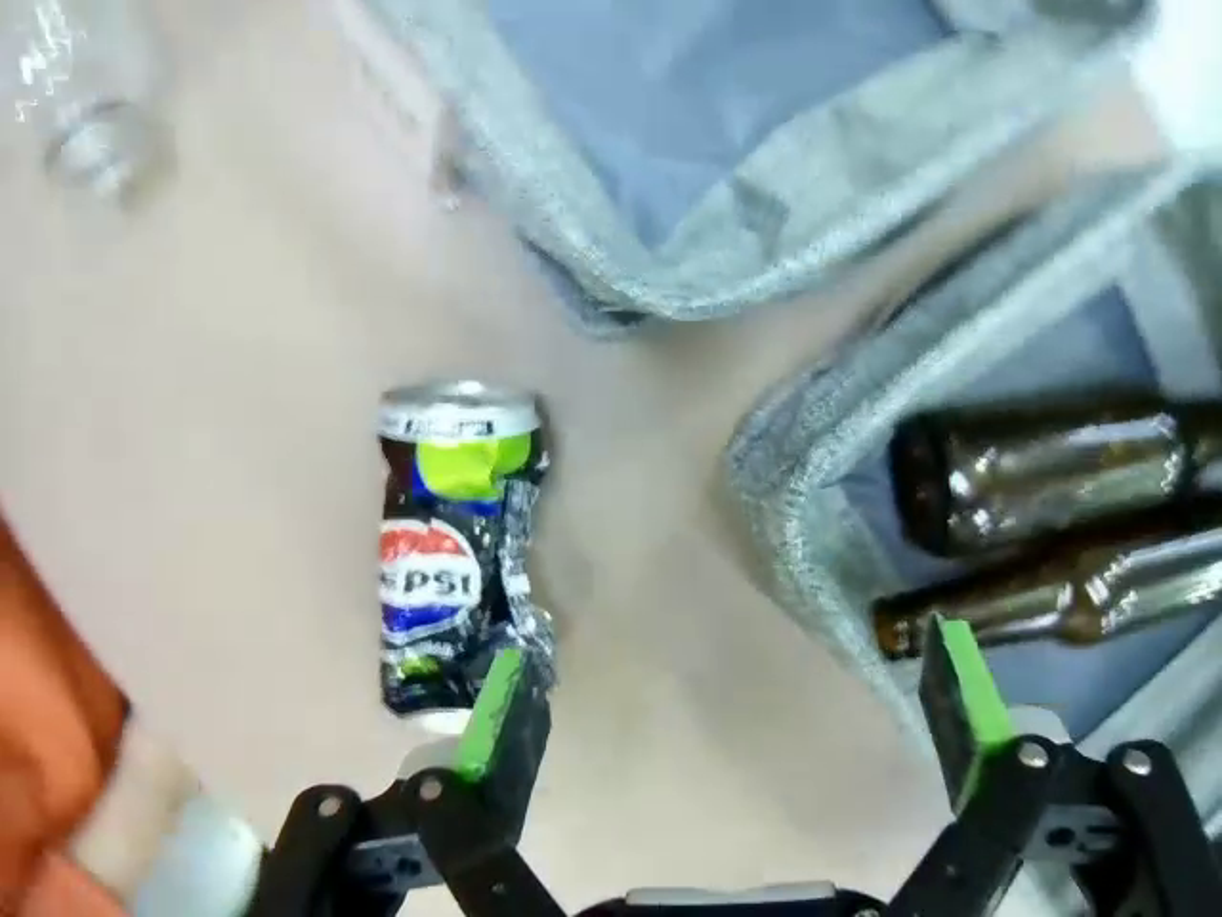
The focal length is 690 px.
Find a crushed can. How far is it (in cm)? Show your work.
Location: (455, 547)
Endpoints: (378, 549), (527, 548)
Apparent span = sqrt((527 - 378)^2 + (549 - 548)^2) = 149 px
Actual span: about 5.3 cm
Distance from the camera = focal length * actual span / apparent span = 690 * 5.3 / 149 = 24.5 cm
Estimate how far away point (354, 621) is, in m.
0.282
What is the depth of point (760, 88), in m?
0.223
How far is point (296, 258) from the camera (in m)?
0.246
